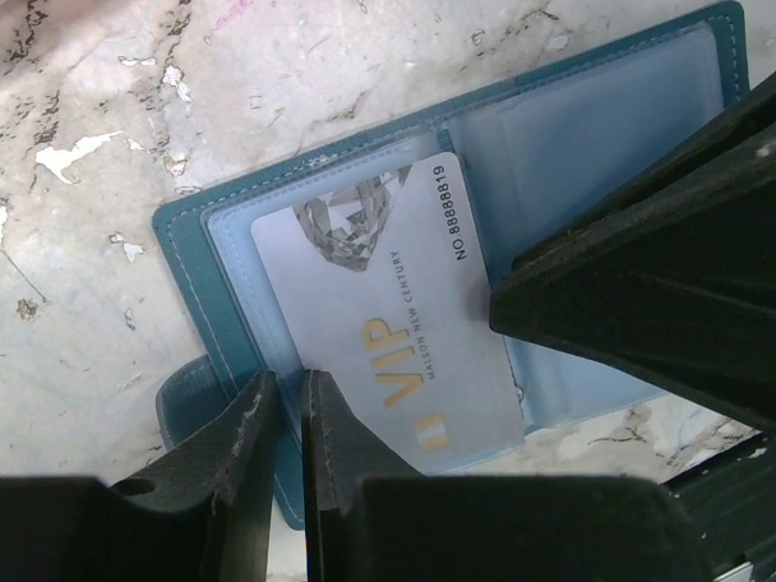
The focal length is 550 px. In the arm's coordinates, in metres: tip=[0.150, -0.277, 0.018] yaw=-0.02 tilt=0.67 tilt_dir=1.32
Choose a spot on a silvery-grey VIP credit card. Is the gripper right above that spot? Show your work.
Silvery-grey VIP credit card: at (369, 249)
Spot straight below the gripper: (289, 371)
Offset right in the picture ~ 0.020 m
Offset up in the picture ~ 0.035 m
Picture right, in the arm's axes = (cos(yaw), sin(yaw)) = (cos(-0.02), sin(-0.02)) = (1.000, -0.020)
Picture up, in the arm's axes = (-sin(yaw), cos(yaw)) = (0.020, 1.000)
Move = offset right * picture right + offset up * picture up = 0.020 * (1.000, -0.020) + 0.035 * (0.020, 1.000) = (0.021, 0.035) m
New position = tip + move = (0.150, -0.277) + (0.021, 0.035) = (0.171, -0.242) m
Distance to move = sqrt(0.021**2 + 0.035**2) = 0.041 m
Lined up (within 0.02 m)? 0.041 >= 0.02, so no
